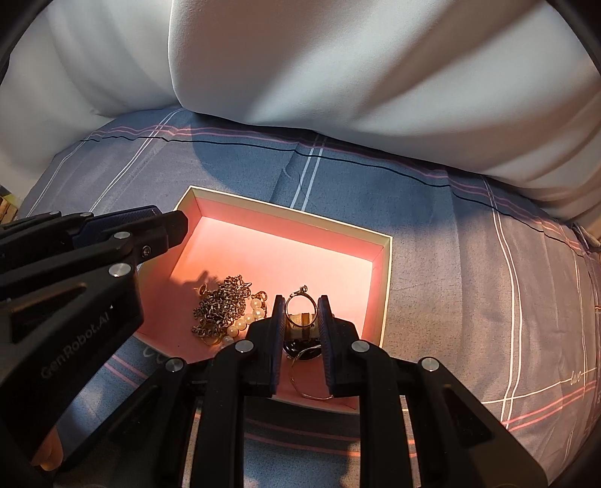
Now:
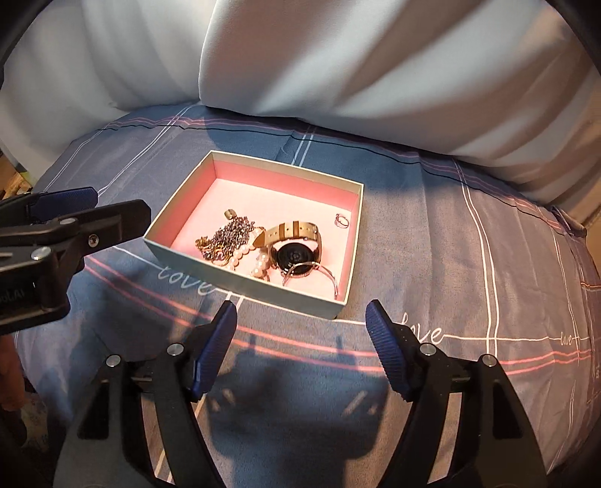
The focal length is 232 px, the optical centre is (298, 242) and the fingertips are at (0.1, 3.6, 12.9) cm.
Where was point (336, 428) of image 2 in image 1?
out of view
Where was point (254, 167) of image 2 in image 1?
[248, 209]
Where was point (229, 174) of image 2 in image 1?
[217, 214]
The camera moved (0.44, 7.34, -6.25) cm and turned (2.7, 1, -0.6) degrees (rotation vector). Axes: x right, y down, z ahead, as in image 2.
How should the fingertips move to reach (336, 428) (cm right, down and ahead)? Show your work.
Match in image 1: out of view, so can't triangulate
Depth ≈ 14.9 cm
Right of the camera ≈ 3.2 cm
Down from the camera ≈ 15.9 cm
Offset = (right, down, depth) - fingertips = (3.2, 15.9, 14.9) - (0.1, 3.6, 12.9) = (3.1, 12.3, 2.0) cm
Between the fingers? no
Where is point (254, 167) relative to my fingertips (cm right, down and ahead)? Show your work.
Match in image 1: (248, 209)
Lens distortion: too large to triangulate
Depth ≈ 28.0 cm
Right of the camera ≈ -5.7 cm
Down from the camera ≈ -9.6 cm
Offset = (right, down, depth) - fingertips = (-5.7, -9.6, 28.0) - (0.1, 3.6, 12.9) = (-5.8, -13.2, 15.1) cm
Between the fingers? no
